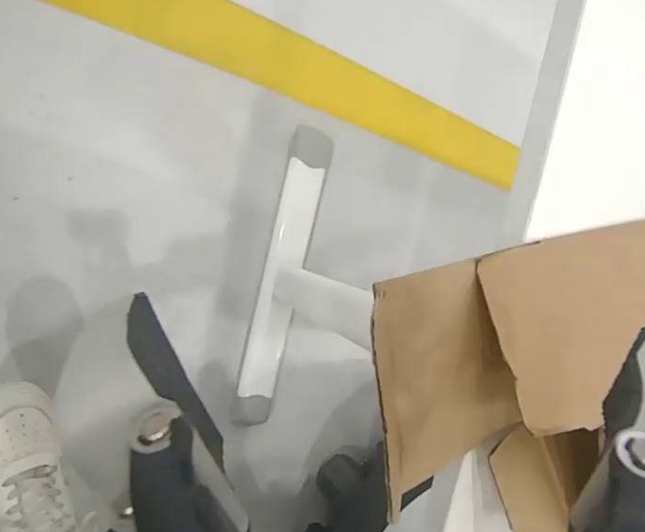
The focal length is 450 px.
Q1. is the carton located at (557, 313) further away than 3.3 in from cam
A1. Yes

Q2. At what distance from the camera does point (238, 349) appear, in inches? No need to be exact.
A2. 30 in

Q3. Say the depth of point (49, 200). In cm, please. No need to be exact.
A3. 64 cm

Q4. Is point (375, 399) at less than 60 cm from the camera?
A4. No

